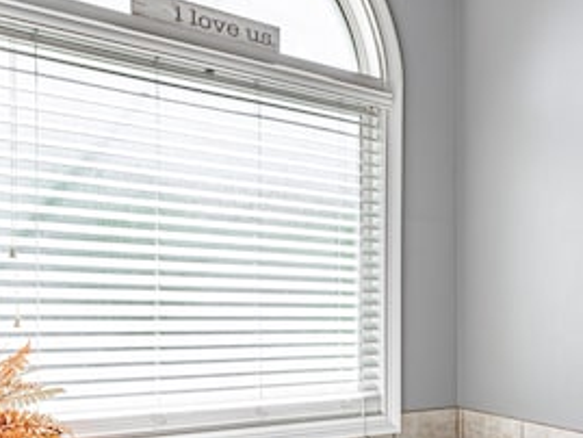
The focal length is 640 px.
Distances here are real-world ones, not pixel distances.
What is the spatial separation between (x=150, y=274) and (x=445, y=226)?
3.19 ft

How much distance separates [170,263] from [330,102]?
70 cm

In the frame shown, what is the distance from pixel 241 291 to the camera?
1.98 m

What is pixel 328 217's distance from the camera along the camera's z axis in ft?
6.88

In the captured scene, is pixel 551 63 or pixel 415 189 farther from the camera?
pixel 415 189

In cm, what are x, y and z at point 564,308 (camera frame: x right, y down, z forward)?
(78, 26, 171)

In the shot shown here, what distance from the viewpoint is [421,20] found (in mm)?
2238

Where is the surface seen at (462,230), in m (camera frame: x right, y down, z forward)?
(0.61, 0.04, 2.20)

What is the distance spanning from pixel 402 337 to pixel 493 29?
1072 millimetres

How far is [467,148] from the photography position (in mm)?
2196

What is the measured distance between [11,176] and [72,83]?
0.28m

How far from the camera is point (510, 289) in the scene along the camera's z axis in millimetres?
1938

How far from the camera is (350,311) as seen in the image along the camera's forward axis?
2.11 metres

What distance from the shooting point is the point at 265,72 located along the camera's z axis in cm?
201

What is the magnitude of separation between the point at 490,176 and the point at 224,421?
1.13 meters

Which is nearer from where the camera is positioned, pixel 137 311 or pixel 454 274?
pixel 137 311

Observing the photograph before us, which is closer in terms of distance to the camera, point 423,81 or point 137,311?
point 137,311

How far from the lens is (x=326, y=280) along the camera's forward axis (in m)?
2.08

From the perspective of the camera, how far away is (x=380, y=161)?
215cm

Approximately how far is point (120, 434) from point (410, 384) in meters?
0.88

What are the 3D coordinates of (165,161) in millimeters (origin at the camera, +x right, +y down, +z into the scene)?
(-324, -152, 1920)
